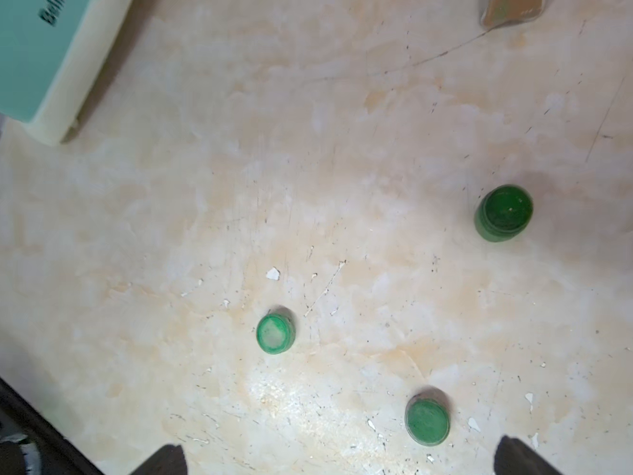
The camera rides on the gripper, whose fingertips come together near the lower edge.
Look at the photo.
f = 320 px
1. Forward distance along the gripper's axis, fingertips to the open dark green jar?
I'd say 145 mm.
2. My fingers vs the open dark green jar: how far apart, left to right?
108 mm to the right, roughly.
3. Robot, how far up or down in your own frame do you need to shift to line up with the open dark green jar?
Should be 28 mm up.
